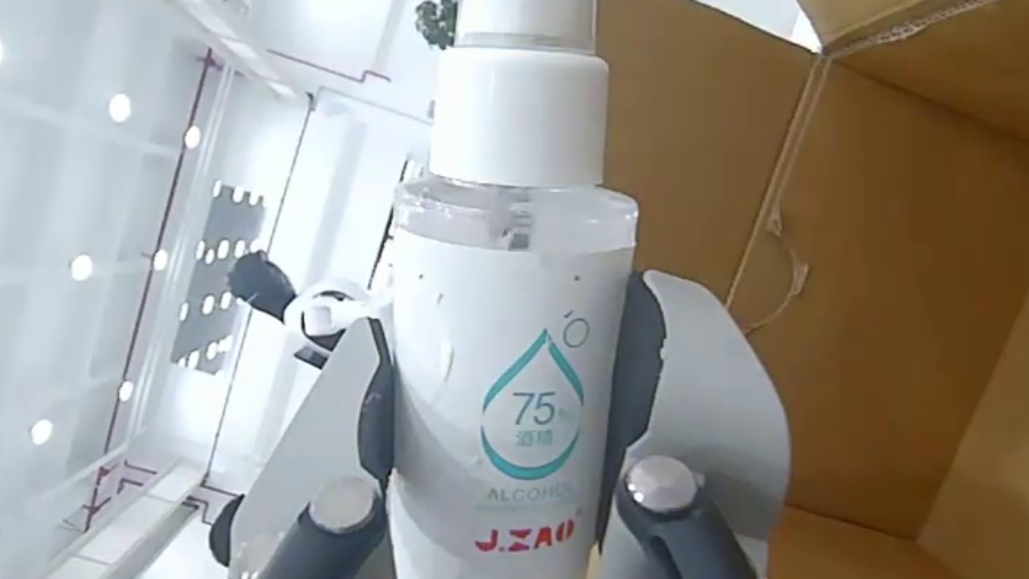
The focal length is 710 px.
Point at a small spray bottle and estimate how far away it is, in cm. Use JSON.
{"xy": [514, 252], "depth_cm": 10.4}
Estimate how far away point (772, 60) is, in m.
0.333
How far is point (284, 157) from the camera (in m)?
7.154
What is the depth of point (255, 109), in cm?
706.0
